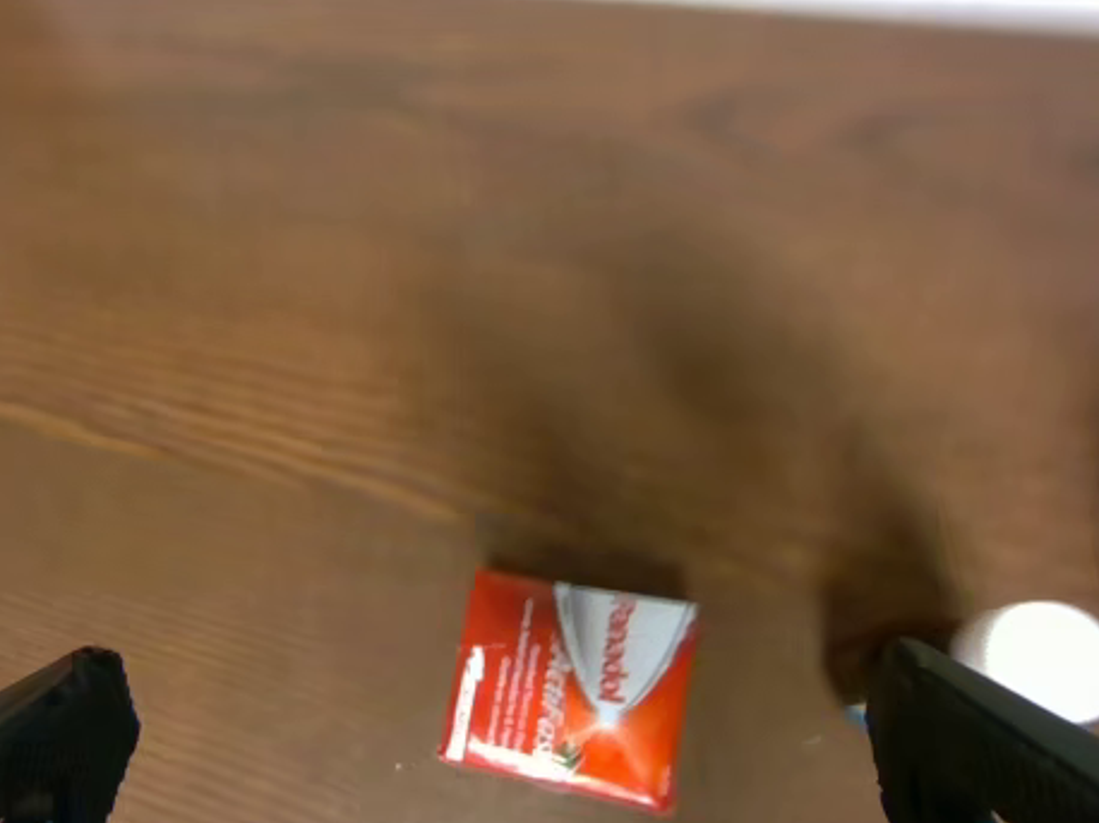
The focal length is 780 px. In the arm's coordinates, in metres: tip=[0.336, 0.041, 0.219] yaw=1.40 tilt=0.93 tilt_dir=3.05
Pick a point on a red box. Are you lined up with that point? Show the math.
Red box: pixel (567, 704)
Where the gripper would land if lowered straight down: (529, 765)
Gap right in the picture ≈ 0.014 m
Gap up in the picture ≈ 0.021 m
Picture right, in the arm's axes = (cos(yaw), sin(yaw)) = (cos(1.40), sin(1.40)) = (0.170, 0.985)
Picture up, in the arm's axes = (-sin(yaw), cos(yaw)) = (-0.985, 0.170)
Move = gap right × picture right + gap up × picture up = 0.014 × (0.170, 0.985) + 0.021 × (-0.985, 0.170) = (-0.018, 0.017) m
Target = tip + move = (0.336, 0.041) + (-0.018, 0.017) = (0.318, 0.058) m
Length of the move = √((-0.018)² + 0.017²) = 0.025 m
Lined up (within 0.02 m)? 0.025 ≥ 0.02, so no
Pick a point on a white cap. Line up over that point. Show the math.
White cap: pixel (1037, 646)
Where the gripper would land if lowered straight down: (529, 765)
Gap right in the picture ≈ 0.133 m
Gap up in the picture ≈ 0.024 m
Picture right, in the arm's axes = (cos(yaw), sin(yaw)) = (cos(1.40), sin(1.40)) = (0.170, 0.985)
Picture up, in the arm's axes = (-sin(yaw), cos(yaw)) = (-0.985, 0.170)
Move = gap right × picture right + gap up × picture up = 0.133 × (0.170, 0.985) + 0.024 × (-0.985, 0.170) = (-0.001, 0.135) m
Target = tip + move = (0.336, 0.041) + (-0.001, 0.135) = (0.335, 0.176) m
Length of the move = √((-0.001)² + 0.135²) = 0.135 m
Lined up before the move (within 0.02 m)? 0.135 ≥ 0.02, so no
